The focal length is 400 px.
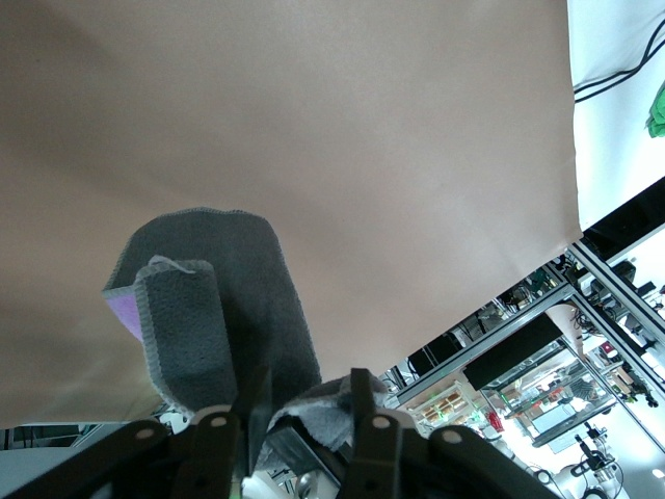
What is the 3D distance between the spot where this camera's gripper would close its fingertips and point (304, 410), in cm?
0.5

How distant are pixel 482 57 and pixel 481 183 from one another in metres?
0.29

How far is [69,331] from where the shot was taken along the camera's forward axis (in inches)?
24.83

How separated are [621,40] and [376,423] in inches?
33.39

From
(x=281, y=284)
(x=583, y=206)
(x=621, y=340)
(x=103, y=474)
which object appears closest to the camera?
(x=103, y=474)

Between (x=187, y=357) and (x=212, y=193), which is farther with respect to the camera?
(x=212, y=193)

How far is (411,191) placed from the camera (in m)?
0.74

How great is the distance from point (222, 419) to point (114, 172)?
443 millimetres

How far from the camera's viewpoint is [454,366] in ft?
6.36

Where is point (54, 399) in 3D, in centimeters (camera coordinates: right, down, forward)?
(-52.5, 27.2, 74.5)

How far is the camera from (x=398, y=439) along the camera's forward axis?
11.0cm

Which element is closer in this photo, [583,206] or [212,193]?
[212,193]

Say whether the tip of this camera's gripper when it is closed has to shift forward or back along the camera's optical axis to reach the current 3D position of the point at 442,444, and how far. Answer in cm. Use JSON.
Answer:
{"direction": "back", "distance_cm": 5.7}

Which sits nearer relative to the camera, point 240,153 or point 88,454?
point 88,454

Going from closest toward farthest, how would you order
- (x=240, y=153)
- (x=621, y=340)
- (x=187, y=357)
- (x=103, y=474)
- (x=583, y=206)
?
(x=103, y=474)
(x=187, y=357)
(x=240, y=153)
(x=583, y=206)
(x=621, y=340)

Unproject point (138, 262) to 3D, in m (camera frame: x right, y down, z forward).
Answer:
(-0.117, 0.005, 0.237)

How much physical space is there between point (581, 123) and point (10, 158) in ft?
3.09

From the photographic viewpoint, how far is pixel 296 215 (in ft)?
2.14

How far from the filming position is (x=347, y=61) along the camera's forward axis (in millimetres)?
492

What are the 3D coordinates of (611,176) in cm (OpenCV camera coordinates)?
(73.5, -20.7, 106.5)

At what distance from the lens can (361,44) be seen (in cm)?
48.2

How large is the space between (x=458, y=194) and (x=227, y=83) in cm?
52.0

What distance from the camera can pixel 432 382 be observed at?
6.421 ft

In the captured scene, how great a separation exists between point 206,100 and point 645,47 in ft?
2.58

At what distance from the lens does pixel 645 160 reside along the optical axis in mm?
1084

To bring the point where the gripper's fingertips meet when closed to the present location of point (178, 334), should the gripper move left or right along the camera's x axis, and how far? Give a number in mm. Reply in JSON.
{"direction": "left", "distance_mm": 61}

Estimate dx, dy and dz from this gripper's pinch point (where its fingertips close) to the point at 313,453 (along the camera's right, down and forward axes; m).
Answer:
(0.001, 0.024, 0.009)
